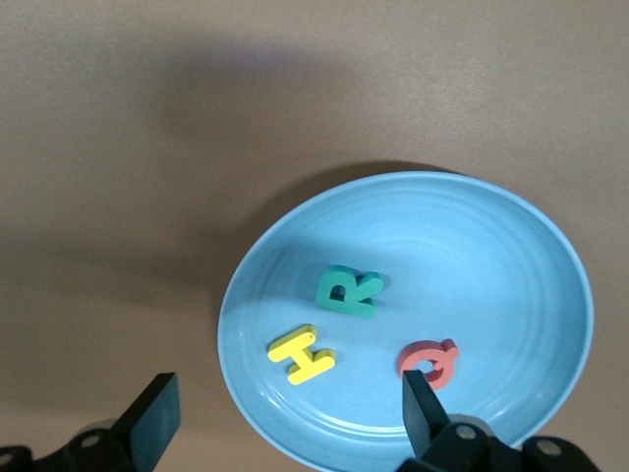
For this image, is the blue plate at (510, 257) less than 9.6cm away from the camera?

No

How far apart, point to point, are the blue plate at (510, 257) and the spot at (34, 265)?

Estimated: 26.5cm.

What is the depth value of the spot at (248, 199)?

That's 20.0cm.

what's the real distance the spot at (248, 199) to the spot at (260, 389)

Around 11.4cm, point to point.

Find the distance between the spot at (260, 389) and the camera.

I'd say 22.6cm.

